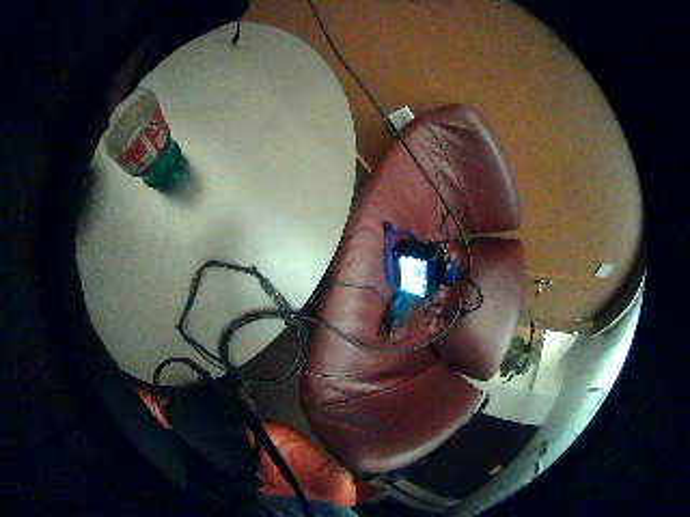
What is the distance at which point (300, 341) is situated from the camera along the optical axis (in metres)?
0.28

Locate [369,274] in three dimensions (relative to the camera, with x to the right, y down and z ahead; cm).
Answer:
(4.4, 5.7, 35.9)

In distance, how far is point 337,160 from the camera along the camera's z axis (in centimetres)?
32.0

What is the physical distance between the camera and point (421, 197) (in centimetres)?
45.6

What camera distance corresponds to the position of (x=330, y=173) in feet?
1.03

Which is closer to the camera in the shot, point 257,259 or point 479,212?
point 257,259

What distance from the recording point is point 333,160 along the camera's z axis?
0.31 meters

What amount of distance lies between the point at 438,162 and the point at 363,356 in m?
0.60

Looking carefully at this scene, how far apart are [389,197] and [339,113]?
0.24 m

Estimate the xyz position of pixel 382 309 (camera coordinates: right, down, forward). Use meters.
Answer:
(0.081, 0.150, 0.387)

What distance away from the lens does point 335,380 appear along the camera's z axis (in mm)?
266

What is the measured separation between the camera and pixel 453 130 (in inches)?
14.18

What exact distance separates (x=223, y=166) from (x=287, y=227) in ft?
0.50

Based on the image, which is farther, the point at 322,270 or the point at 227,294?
the point at 322,270

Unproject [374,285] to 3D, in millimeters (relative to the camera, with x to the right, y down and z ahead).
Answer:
(55, 84, 369)

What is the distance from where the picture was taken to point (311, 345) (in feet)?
0.96

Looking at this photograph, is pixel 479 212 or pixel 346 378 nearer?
pixel 346 378

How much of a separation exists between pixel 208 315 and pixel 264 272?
124mm

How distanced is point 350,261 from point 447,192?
45.3cm

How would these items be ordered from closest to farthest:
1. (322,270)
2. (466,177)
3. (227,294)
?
(227,294) < (322,270) < (466,177)

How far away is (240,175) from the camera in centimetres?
21.7

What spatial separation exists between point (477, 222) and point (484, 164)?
295 millimetres

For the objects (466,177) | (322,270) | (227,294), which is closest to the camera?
(227,294)
